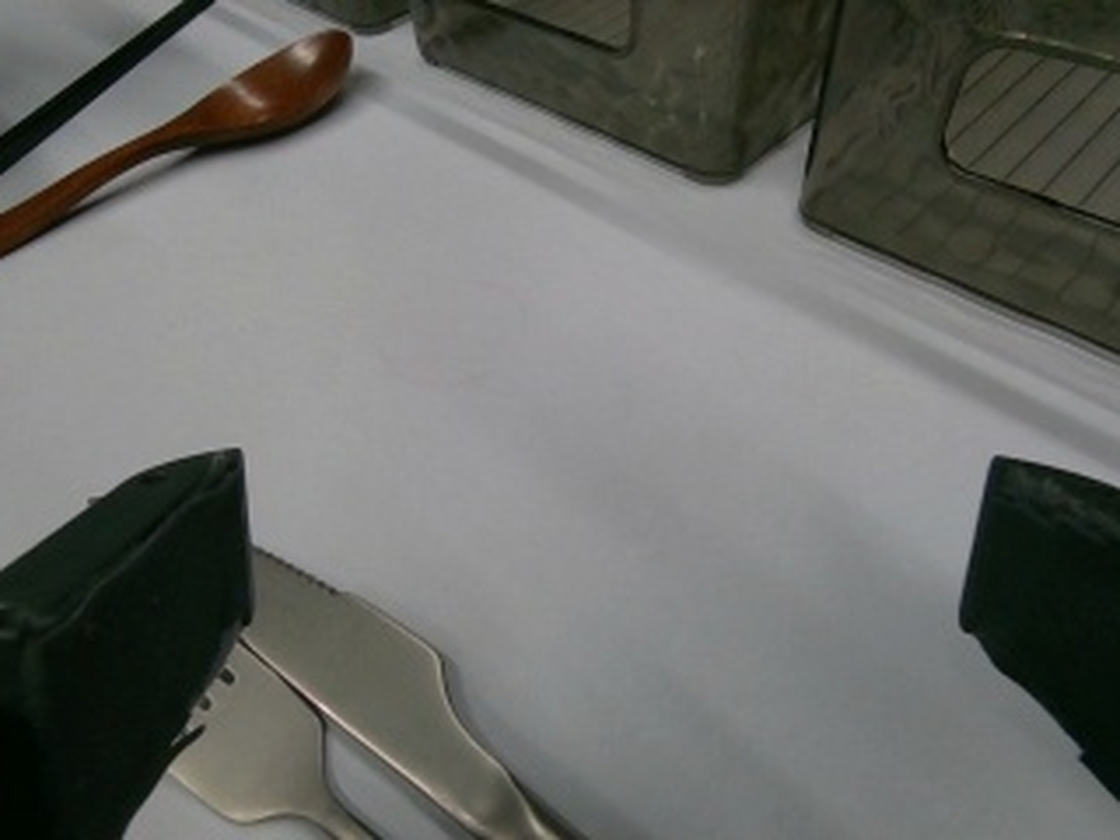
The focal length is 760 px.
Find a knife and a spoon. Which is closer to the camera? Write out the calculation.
Knife: at (355, 663), depth ~ 14.4 cm
Spoon: at (267, 99), depth ~ 26.5 cm
Depths: 14.4 < 26.5
Answer: knife
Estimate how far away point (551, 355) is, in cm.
19.2
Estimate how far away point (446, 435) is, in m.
0.179
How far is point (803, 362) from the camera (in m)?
0.183
